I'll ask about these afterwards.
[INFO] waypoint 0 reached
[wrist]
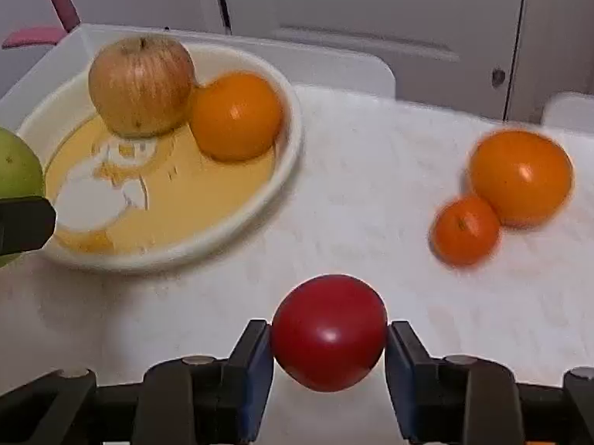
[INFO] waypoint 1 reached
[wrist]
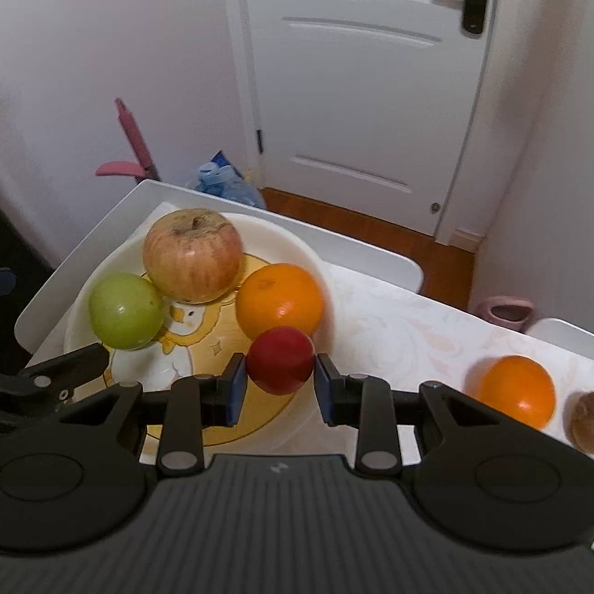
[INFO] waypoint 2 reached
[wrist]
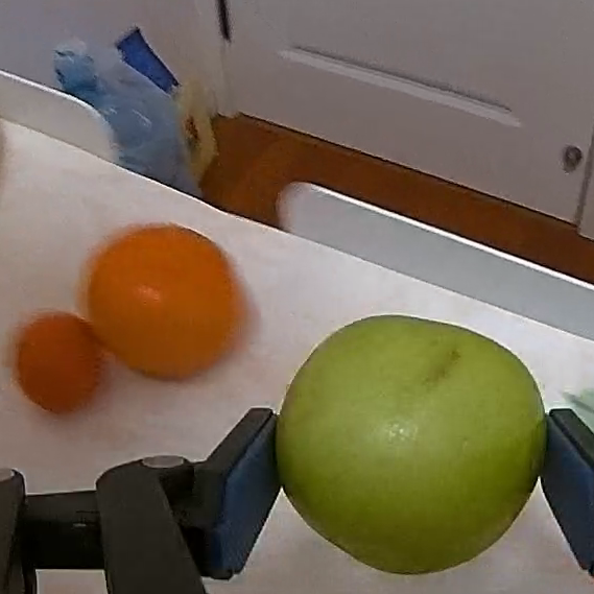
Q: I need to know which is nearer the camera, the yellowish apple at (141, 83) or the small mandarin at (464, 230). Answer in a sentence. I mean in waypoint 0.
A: Comparing how far the yellowish apple at (141, 83) and the small mandarin at (464, 230) are from the camera, the nearer is the small mandarin.
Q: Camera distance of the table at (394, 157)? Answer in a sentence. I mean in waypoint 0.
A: Along the camera's viewing axis, the table at (394, 157) is 36.5 cm out.
